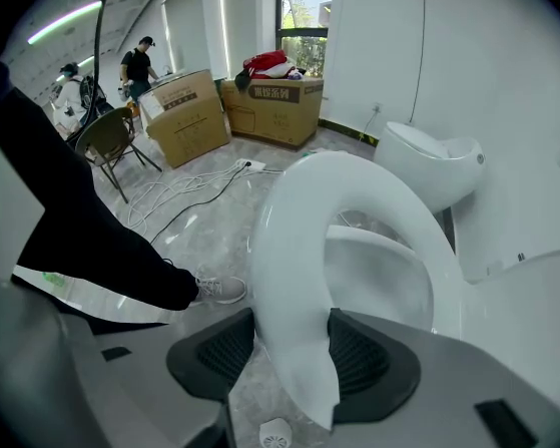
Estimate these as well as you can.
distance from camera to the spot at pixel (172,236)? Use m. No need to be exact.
~0.80 metres.
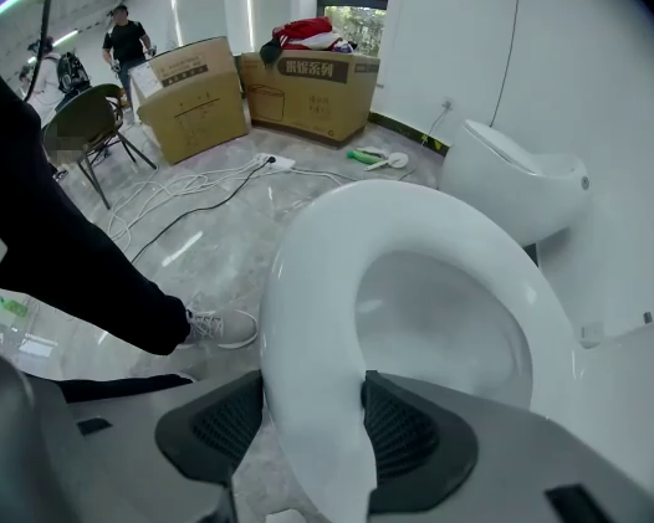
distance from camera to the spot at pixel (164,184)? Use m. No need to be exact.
~0.83 metres.
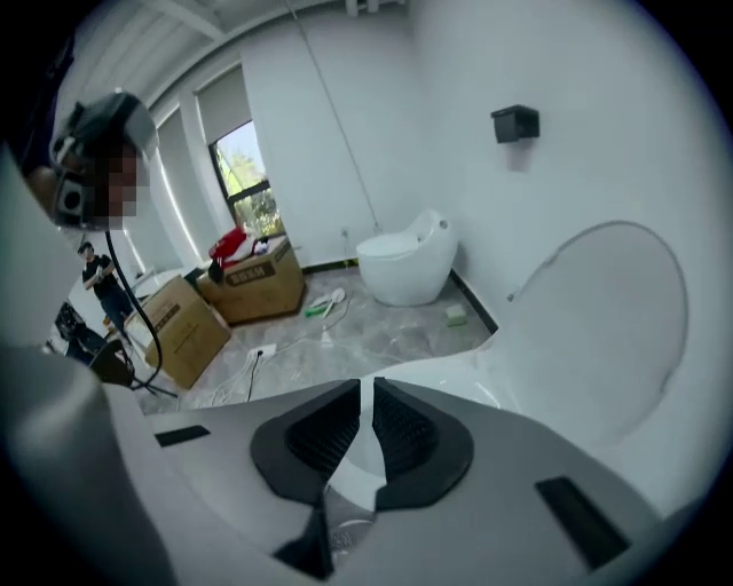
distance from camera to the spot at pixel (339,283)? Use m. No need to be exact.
~1.64 metres.
